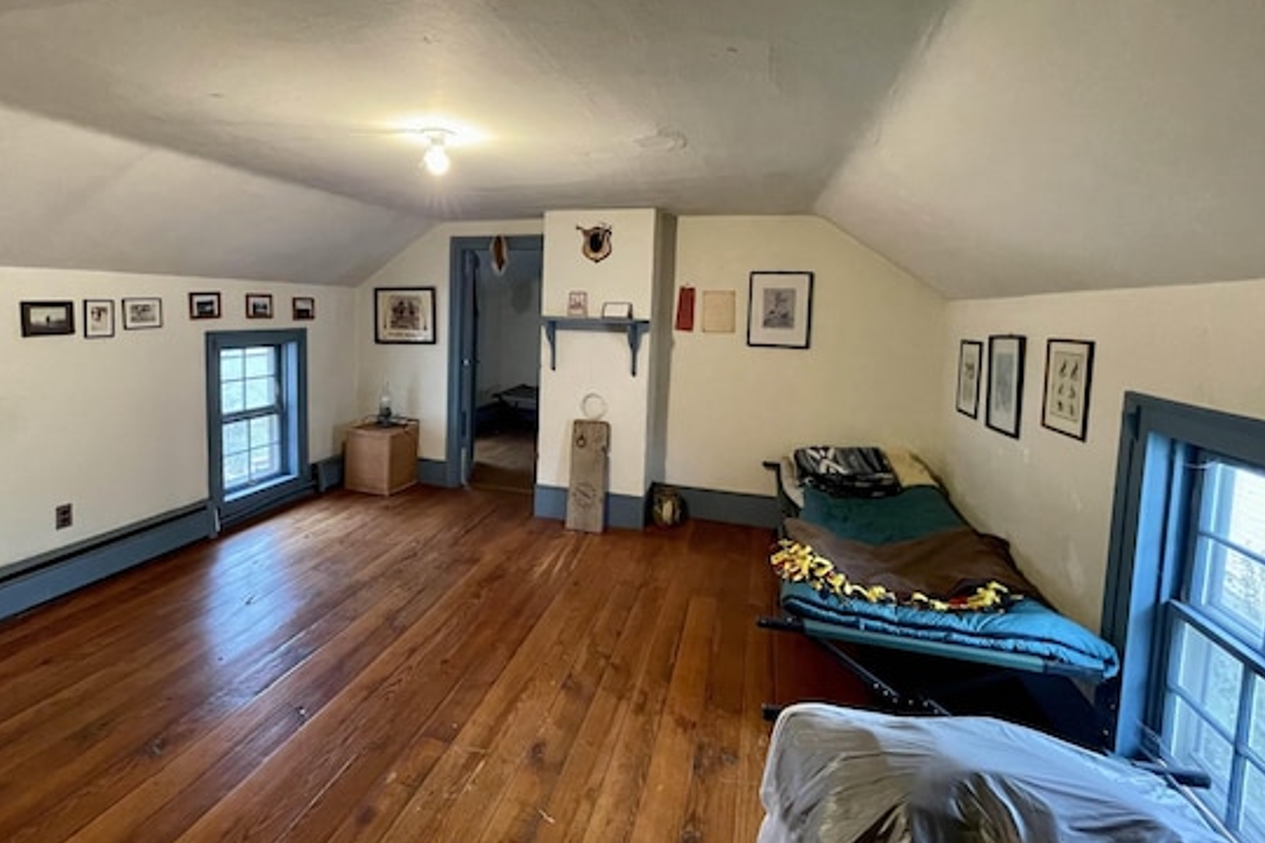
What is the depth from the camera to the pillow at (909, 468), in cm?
388.7
